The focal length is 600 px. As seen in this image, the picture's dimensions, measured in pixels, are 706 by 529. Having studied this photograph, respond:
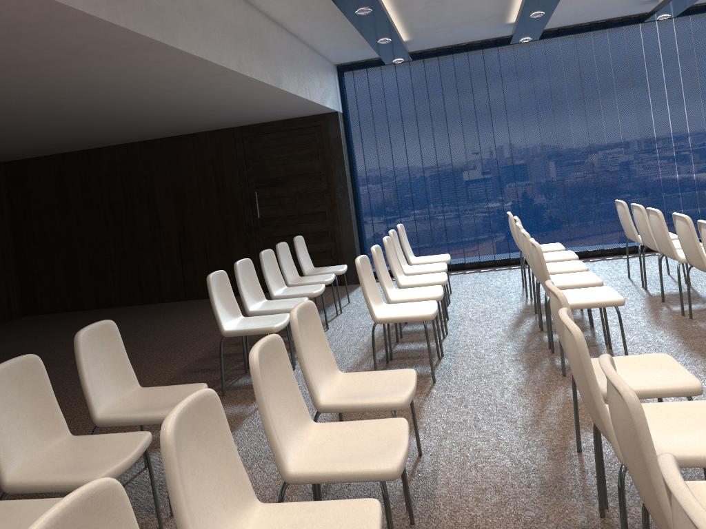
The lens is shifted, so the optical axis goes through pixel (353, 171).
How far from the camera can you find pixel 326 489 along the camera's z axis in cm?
296

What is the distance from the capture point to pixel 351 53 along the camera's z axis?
318 inches

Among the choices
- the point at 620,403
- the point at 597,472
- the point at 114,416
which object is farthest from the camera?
the point at 114,416

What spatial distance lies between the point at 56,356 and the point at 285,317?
327 centimetres

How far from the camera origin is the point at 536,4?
5.80 meters

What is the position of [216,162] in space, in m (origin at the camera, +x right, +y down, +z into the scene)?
(-2.01, -0.13, 8.88)

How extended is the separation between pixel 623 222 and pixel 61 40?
18.3ft

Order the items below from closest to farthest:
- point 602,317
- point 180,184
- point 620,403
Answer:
point 620,403 → point 602,317 → point 180,184

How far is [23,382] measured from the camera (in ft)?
8.87

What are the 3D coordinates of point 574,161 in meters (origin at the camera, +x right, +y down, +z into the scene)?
(3.00, -0.13, 8.18)

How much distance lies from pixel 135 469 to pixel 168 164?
6.04m

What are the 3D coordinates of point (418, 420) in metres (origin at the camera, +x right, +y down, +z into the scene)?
(0.40, 1.50, 3.63)

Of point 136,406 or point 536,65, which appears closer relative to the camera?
point 136,406

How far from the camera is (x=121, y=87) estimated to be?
16.0 feet

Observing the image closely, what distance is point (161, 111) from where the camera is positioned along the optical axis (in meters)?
6.40

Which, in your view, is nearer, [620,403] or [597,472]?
[620,403]

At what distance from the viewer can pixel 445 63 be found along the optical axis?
333 inches

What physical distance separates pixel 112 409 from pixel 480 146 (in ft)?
20.5

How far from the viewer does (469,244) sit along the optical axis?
843 cm

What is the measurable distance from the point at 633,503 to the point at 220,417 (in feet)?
5.88

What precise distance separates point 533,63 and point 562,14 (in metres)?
0.94

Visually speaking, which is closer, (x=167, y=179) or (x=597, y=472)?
(x=597, y=472)

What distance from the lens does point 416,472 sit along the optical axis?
3.01 m
